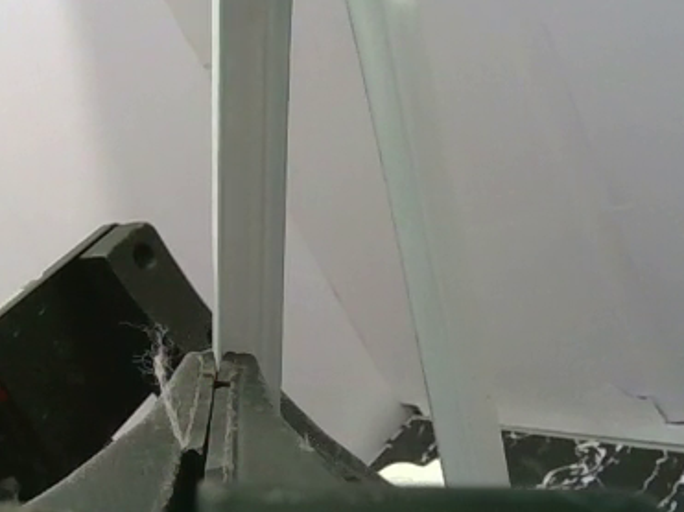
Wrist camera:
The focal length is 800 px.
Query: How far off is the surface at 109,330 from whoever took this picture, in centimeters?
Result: 22.2 cm
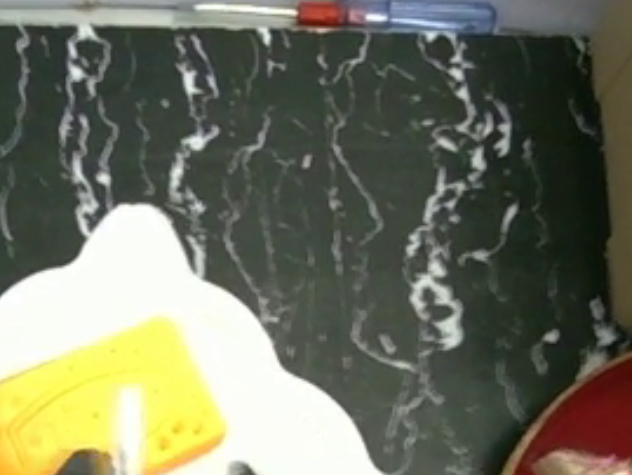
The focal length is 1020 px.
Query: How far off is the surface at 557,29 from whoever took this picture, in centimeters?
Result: 66.2 cm
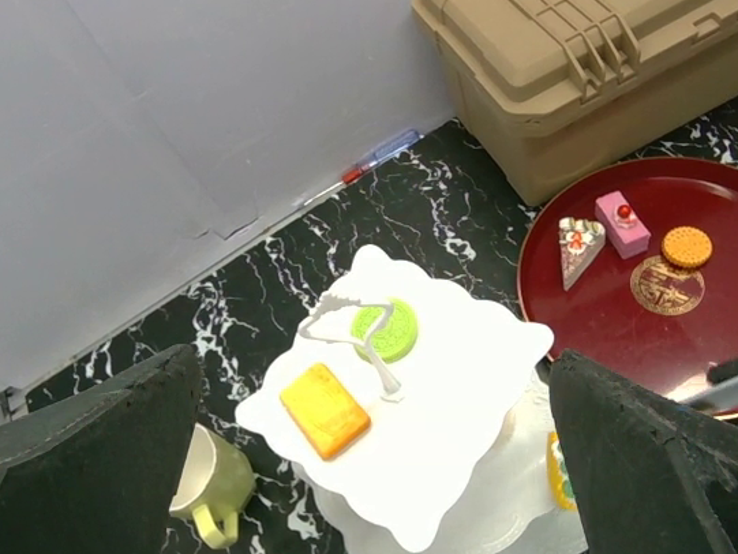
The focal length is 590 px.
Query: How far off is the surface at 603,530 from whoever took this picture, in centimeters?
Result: 11.2 cm
